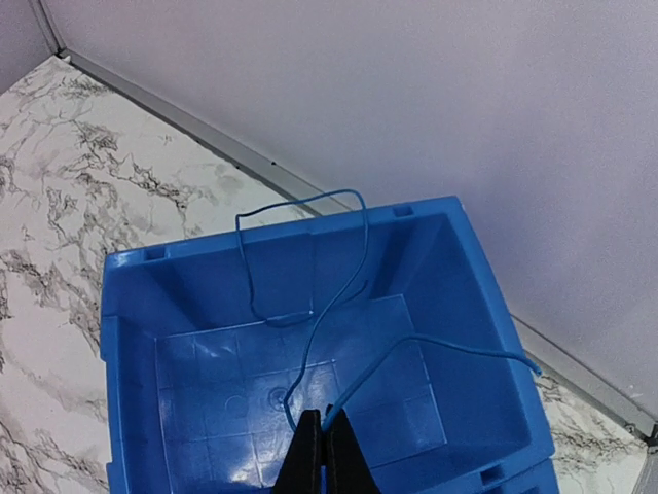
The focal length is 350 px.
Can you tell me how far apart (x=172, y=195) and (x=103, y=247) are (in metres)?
0.087

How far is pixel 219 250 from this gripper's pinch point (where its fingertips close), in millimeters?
108

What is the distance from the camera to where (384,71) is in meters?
0.200

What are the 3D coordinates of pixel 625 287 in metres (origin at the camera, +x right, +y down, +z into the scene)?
(0.210, 0.030, 0.180)

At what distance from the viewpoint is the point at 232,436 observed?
0.733 ft

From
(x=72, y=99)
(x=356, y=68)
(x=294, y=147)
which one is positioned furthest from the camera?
(x=72, y=99)

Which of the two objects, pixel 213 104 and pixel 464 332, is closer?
pixel 464 332

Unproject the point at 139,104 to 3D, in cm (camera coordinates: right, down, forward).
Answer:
(-24.2, -18.7, 40.8)

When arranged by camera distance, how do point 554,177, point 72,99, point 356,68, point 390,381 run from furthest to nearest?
point 72,99
point 390,381
point 356,68
point 554,177

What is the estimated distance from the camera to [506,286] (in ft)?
0.878

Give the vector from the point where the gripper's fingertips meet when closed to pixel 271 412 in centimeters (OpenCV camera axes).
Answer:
(-3.6, 6.8, 14.0)

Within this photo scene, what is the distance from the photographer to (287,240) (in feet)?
0.596

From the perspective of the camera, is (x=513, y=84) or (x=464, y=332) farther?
(x=464, y=332)

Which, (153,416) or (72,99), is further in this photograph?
(72,99)

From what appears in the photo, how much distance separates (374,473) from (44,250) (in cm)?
37.1

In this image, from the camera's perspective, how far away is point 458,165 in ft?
0.715

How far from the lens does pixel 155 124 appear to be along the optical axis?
38.6 centimetres

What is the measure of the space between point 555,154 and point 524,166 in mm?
22

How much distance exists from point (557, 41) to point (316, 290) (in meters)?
0.206

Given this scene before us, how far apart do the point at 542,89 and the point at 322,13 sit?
0.455ft

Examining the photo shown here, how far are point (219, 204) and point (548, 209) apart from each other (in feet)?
0.904

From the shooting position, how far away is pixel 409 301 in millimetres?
266

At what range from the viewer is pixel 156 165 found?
352 mm

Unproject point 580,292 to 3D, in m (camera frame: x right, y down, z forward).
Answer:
(0.194, 0.036, 0.214)

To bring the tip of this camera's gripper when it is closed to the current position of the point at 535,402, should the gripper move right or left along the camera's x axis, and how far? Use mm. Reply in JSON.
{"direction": "right", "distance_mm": 100}

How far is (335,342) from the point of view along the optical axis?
26.0 cm

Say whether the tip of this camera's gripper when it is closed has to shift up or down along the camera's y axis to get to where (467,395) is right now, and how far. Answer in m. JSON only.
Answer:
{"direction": "down", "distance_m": 0.039}
